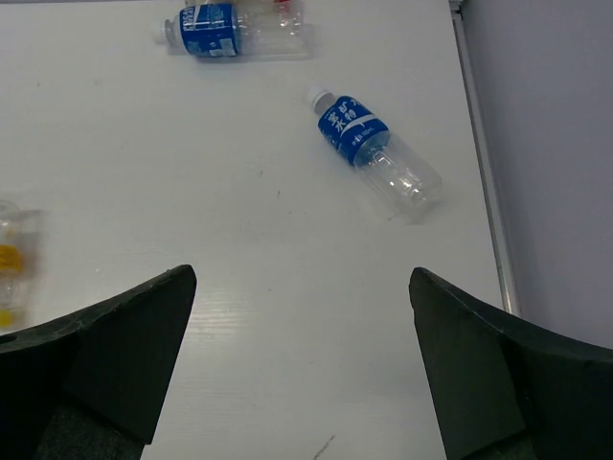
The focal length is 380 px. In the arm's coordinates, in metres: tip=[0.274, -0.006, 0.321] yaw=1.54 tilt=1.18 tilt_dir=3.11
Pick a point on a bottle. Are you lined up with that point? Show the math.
Bottle: at (403, 179)
Where the gripper would land, going straight down: (313, 323)
Error right in the picture ≈ 0.114 m
Error up in the picture ≈ 0.176 m
Picture right, in the arm's axes = (cos(yaw), sin(yaw)) = (cos(1.54), sin(1.54)) = (0.031, 1.000)
Picture up, in the arm's axes = (-sin(yaw), cos(yaw)) = (-1.000, 0.031)
Move = error right * picture right + error up * picture up = 0.114 * (0.031, 1.000) + 0.176 * (-1.000, 0.031) = (-0.172, 0.119) m
Target = tip + move = (0.274, -0.006) + (-0.172, 0.119) = (0.102, 0.113) m
Distance to move = sqrt((-0.172)^2 + 0.119^2) = 0.209 m
Lined up (within 0.02 m)? 0.209 >= 0.02, so no
